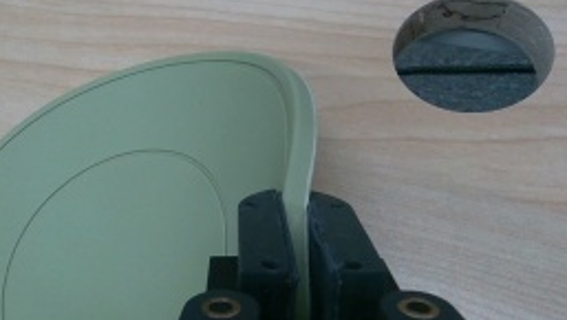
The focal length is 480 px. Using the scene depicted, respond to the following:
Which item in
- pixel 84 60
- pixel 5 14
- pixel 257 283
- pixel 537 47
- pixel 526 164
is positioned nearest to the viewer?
pixel 257 283

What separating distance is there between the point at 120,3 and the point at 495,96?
0.15m

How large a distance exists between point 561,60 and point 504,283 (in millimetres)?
77

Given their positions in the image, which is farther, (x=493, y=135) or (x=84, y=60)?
(x=84, y=60)

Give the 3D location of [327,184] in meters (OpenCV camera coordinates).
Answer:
(0.014, 0.008, 0.154)

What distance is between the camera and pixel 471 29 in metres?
0.19

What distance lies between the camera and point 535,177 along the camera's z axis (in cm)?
14.4

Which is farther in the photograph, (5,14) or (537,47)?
(5,14)

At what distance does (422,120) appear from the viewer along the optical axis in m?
0.16

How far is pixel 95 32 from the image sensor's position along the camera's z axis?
204 mm

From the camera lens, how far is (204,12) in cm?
19.8

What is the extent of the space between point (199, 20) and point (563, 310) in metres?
0.16

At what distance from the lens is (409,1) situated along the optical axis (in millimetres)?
183

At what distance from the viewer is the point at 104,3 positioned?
21.1cm

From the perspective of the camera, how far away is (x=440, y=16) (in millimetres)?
188

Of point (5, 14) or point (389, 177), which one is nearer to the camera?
point (389, 177)

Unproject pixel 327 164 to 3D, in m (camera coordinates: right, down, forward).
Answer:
(0.014, 0.002, 0.157)

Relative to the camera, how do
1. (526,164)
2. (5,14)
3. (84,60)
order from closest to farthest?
(526,164) < (84,60) < (5,14)

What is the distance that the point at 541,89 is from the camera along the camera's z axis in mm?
158

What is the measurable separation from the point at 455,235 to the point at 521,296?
0.02 metres

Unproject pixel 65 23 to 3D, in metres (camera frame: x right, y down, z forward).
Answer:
(-0.096, -0.060, 0.209)

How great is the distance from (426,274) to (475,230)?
0.02 meters
